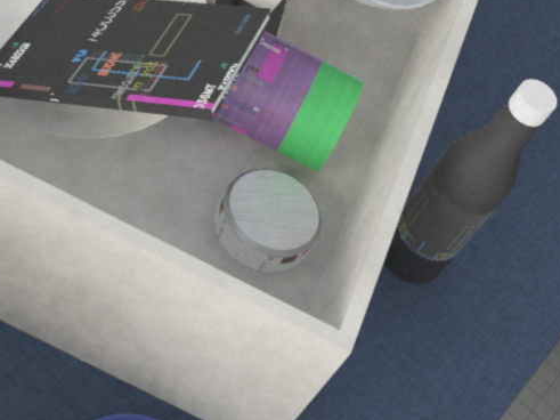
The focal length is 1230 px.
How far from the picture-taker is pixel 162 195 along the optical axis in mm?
1017

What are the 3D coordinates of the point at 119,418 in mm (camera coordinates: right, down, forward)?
(-114, 147, 873)

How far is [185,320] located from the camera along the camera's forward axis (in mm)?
829

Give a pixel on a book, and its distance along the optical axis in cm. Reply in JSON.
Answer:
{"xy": [126, 54], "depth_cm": 89.7}

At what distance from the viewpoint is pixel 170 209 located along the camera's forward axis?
3.320ft

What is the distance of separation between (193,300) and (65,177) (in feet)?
0.78

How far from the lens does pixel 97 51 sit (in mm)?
904

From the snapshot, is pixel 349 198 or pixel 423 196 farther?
pixel 349 198

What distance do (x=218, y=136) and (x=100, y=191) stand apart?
12.6 cm

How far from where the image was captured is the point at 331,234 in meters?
1.05

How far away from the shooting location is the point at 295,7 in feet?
3.89

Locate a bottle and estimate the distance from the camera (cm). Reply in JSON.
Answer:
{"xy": [465, 187], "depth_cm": 94.6}

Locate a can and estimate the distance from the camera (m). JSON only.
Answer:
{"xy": [267, 220], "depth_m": 0.994}

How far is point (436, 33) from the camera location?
1.08m

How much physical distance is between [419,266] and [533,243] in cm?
14.9

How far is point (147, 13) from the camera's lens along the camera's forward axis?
937 mm

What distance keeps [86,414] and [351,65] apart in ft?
1.47

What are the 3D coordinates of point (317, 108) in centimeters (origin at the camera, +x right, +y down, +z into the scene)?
(3.1, -8.4, 101.7)
